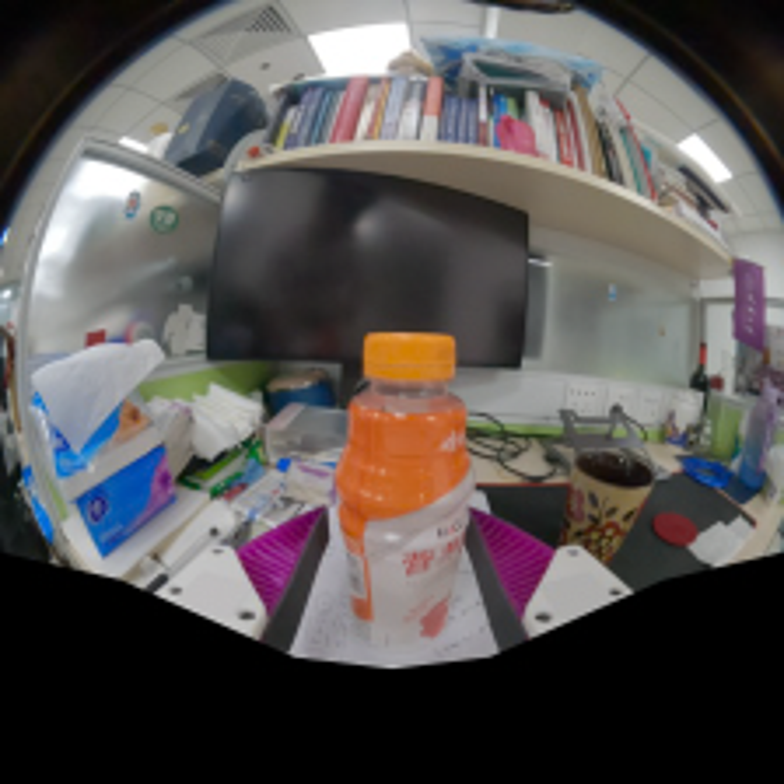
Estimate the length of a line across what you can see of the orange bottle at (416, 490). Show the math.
Actual span ≈ 5.7 cm
Edges: (337, 490), (470, 490)
Apparent span = 470 − 337 = 133 px
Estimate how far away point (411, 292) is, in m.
0.483
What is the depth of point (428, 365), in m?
0.117
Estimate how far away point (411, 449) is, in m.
0.117
